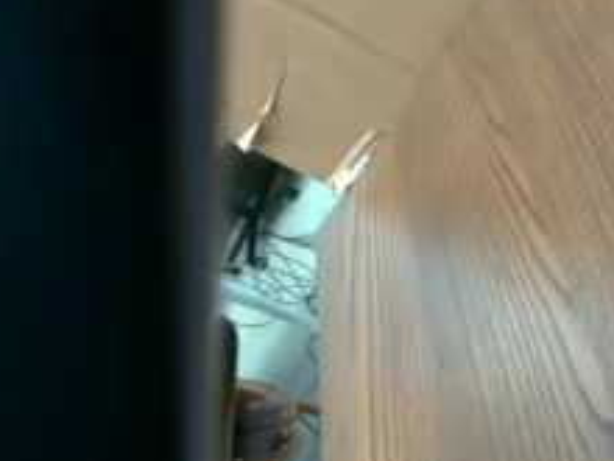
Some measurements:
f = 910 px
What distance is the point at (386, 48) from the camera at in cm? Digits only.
81.5
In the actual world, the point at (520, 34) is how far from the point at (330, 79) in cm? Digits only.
20.6
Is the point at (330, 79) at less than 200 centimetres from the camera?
Yes
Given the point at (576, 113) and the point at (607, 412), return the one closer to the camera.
point at (607, 412)
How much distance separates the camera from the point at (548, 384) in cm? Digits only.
48.6
